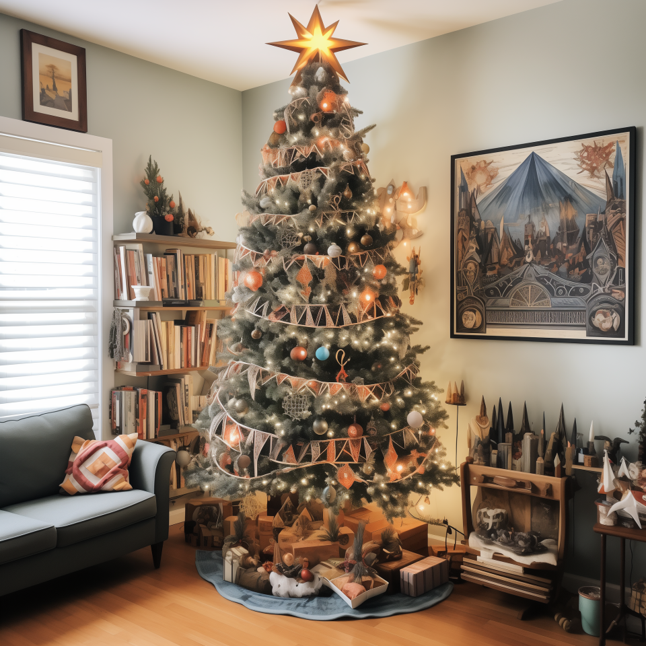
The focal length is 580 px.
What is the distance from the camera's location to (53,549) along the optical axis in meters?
2.67

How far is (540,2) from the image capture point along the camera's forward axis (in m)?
3.01

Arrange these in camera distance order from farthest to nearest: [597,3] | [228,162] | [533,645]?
[228,162], [597,3], [533,645]

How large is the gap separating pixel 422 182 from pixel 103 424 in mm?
2464

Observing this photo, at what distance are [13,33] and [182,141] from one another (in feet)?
3.90

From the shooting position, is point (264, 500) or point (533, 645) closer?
point (533, 645)

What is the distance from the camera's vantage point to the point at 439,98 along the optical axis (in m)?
3.46

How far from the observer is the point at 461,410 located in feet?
11.2

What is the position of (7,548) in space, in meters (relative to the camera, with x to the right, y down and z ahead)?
(-1.33, 0.95, 2.46)

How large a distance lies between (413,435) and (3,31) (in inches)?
121

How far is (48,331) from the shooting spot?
11.1 ft

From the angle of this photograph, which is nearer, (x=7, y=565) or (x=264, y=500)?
(x=7, y=565)

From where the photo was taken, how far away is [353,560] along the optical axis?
9.48 ft

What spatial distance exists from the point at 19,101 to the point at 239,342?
5.93 feet

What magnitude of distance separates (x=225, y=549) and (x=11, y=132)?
2.51 meters

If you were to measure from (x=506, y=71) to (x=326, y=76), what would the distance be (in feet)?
3.23

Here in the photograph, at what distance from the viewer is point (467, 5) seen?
304 cm

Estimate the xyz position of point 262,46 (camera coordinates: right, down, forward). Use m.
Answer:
(-0.37, -1.70, 3.60)

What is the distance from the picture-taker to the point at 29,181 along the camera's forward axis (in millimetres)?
3281

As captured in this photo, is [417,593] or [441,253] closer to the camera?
[417,593]

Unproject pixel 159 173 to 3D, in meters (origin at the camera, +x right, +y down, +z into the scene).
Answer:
(-1.10, -1.00, 3.92)

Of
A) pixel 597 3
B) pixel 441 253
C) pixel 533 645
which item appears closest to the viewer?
pixel 533 645

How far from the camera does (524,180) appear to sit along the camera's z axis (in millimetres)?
3135
